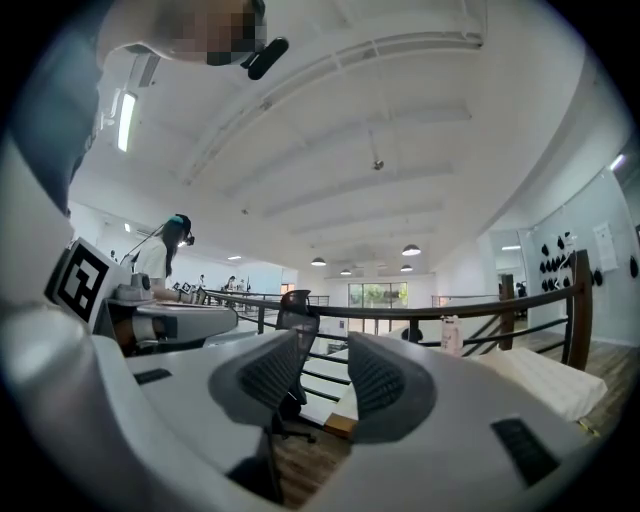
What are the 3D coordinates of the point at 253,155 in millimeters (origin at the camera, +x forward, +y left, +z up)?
(2562, 1407, 2060)

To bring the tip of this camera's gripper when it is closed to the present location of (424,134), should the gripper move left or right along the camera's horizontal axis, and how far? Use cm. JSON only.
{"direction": "right", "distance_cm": 182.1}

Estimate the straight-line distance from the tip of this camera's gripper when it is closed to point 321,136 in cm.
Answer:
307.1

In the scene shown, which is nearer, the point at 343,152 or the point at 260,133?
the point at 260,133

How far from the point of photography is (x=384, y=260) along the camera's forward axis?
6.82 metres

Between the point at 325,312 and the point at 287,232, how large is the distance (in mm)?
5252

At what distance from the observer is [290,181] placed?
344.7 centimetres

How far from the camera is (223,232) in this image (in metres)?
4.10

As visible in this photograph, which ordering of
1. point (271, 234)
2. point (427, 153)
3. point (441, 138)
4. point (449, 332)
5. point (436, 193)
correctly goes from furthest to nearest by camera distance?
point (271, 234), point (436, 193), point (427, 153), point (441, 138), point (449, 332)

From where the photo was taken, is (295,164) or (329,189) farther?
(329,189)

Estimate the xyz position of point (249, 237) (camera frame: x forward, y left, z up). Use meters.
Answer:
(4.807, 2.495, 0.650)

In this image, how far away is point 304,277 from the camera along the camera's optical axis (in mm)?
6757

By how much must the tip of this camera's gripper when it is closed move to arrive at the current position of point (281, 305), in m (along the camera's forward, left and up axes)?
(1.013, 0.314, -0.330)

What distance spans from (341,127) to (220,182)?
123.85 inches

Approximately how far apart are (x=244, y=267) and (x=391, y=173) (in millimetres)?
6588

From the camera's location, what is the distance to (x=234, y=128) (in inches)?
67.94

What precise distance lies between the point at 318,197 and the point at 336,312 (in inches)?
140.74

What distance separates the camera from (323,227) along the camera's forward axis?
17.913 ft

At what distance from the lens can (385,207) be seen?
4.28 m

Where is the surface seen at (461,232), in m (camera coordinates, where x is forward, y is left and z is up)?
(3.003, -3.546, 0.615)

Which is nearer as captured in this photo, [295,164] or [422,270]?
[295,164]

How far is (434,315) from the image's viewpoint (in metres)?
0.77

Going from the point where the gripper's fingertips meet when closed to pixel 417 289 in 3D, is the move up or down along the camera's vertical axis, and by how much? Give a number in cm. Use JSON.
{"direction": "down", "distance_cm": 144.8}

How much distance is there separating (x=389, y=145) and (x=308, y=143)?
1530 mm

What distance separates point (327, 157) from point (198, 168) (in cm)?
274.0

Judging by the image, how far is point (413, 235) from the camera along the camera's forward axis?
5374 millimetres

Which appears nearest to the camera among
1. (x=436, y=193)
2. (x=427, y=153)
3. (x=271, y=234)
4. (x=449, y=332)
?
(x=449, y=332)
